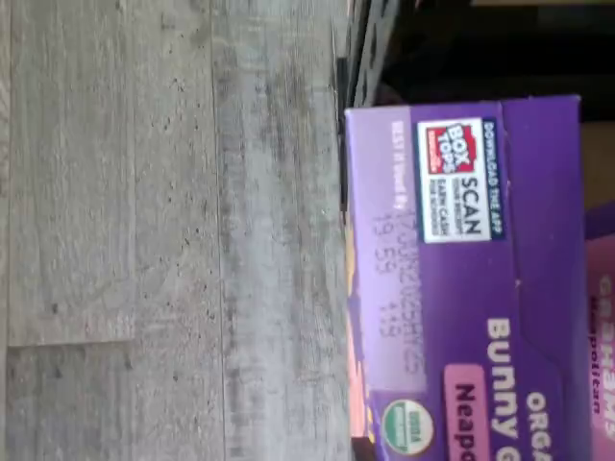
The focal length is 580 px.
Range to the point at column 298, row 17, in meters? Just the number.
0.421
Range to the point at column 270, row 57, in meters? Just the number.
0.417
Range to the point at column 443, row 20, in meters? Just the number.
0.230
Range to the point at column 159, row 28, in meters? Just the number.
0.417
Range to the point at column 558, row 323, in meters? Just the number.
0.120
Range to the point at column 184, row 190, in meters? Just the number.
0.402
